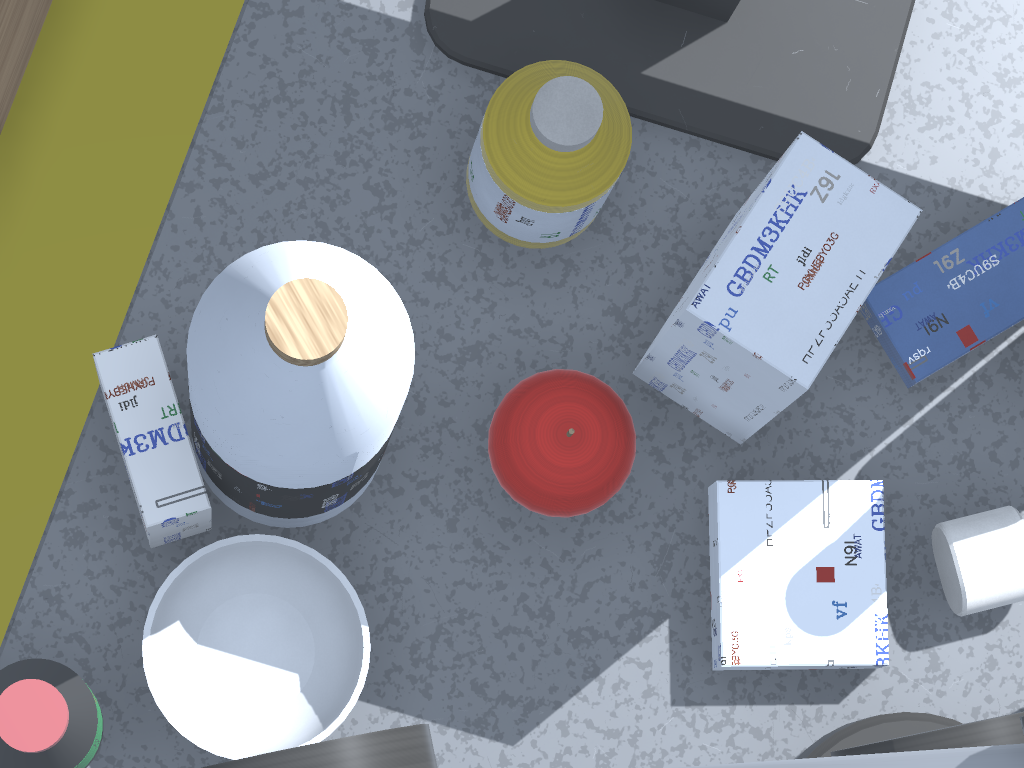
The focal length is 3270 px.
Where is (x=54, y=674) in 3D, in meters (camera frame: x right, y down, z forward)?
(-0.192, 0.122, 1.374)

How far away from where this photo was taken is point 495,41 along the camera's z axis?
1516mm

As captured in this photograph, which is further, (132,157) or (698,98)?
(132,157)

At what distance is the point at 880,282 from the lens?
4.936 ft

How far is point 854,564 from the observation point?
4.844ft

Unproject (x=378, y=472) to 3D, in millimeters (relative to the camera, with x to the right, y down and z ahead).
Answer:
(-61, 40, 1492)

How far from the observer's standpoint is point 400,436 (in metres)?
1.495

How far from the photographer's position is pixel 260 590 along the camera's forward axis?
1474mm

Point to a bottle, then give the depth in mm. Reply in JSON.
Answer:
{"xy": [296, 380], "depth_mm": 1211}

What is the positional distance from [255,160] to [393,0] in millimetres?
100

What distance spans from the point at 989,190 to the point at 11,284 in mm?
1065

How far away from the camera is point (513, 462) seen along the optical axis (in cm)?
144.7

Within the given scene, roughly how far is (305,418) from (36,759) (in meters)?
0.230

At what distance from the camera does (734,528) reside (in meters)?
1.474

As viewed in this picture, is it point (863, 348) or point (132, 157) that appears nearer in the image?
point (863, 348)

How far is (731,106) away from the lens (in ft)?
4.991

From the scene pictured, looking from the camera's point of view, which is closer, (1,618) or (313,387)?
(313,387)

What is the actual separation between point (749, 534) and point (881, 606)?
68 mm
